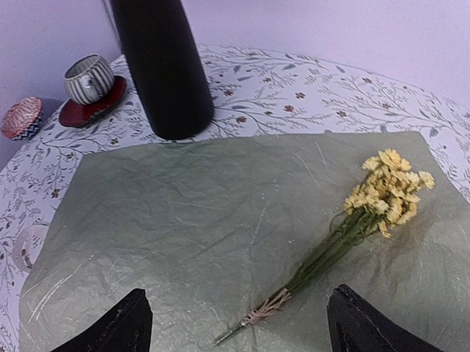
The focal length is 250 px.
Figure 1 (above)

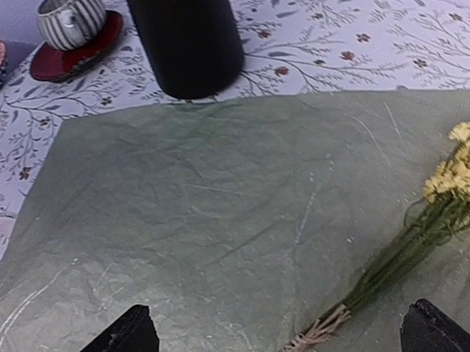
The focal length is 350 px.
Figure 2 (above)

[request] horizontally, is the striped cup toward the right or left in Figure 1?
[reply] left
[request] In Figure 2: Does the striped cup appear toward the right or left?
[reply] left
